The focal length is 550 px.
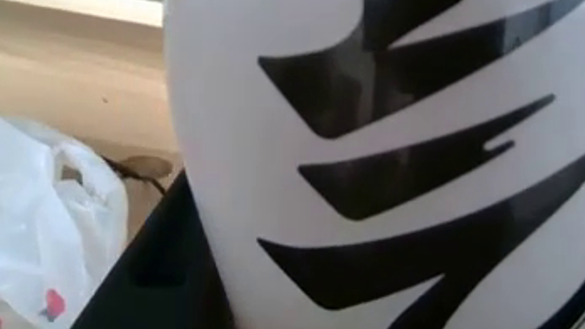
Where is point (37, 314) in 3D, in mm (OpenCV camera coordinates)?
(-154, 92, 367)

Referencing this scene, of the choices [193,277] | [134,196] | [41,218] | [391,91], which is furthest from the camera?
[134,196]

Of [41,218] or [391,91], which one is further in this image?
[41,218]

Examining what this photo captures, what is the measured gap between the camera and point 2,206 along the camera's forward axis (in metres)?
0.398

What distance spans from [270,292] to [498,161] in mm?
35

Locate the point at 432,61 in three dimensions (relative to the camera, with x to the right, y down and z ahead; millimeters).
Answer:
(14, -10, 52)

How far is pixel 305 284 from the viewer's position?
0.231ft

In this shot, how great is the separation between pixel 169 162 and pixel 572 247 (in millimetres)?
528

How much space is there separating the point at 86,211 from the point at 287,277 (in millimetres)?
333

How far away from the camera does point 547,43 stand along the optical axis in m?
0.050

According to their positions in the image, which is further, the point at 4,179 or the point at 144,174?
the point at 144,174

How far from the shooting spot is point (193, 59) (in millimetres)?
63

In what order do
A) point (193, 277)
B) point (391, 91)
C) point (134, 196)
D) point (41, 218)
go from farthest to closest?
1. point (134, 196)
2. point (41, 218)
3. point (193, 277)
4. point (391, 91)

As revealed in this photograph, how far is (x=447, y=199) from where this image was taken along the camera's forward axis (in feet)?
0.194

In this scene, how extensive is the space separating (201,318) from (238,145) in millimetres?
29

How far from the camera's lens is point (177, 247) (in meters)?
0.092

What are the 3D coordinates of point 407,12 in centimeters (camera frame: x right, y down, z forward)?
(1.1, -1.4, 5.1)

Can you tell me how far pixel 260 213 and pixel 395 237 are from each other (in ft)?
0.054

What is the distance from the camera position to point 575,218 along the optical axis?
0.197 feet

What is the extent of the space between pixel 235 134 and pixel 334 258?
0.019 meters

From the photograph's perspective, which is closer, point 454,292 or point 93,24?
point 454,292

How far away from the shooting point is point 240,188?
2.64 inches

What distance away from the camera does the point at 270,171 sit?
2.50 inches
